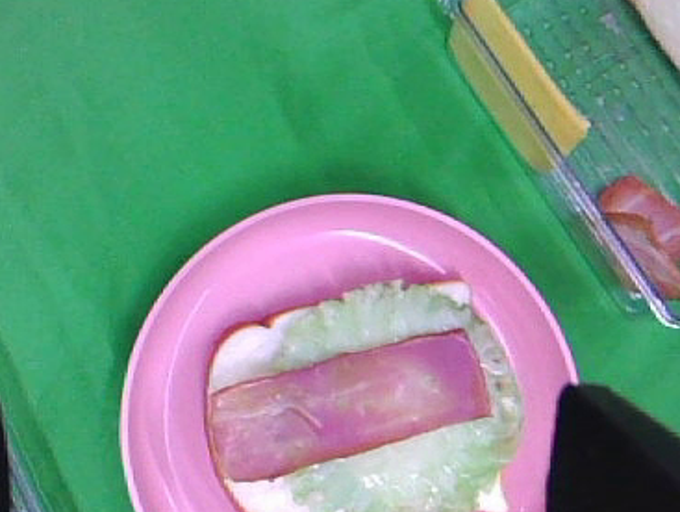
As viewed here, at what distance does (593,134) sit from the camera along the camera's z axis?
0.491m

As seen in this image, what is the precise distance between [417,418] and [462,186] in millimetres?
125

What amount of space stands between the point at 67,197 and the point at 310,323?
0.457ft

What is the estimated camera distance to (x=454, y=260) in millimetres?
446

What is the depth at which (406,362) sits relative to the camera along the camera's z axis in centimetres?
42.6

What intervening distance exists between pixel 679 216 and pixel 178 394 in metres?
0.269

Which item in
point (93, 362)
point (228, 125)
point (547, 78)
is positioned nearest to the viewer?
point (547, 78)

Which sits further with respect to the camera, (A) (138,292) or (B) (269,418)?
(A) (138,292)

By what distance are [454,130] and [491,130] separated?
20mm

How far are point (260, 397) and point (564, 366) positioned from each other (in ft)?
0.465

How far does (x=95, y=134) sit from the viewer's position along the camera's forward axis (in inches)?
18.02

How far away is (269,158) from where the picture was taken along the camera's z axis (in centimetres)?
46.7

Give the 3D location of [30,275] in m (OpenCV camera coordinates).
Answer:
(-0.152, 0.010, 0.442)

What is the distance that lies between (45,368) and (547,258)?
0.840ft

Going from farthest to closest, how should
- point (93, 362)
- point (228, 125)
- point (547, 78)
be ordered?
1. point (228, 125)
2. point (93, 362)
3. point (547, 78)

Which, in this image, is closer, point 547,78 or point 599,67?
point 547,78

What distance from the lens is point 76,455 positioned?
430mm

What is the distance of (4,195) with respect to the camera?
0.447 metres

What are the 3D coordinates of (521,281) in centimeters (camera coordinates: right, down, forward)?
(8.5, 1.1, 43.8)

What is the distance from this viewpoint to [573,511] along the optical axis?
0.383ft

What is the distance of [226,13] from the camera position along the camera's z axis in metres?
0.477

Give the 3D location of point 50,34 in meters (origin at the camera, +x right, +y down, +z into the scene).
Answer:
(-0.150, -0.115, 0.464)

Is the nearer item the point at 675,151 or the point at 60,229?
the point at 60,229
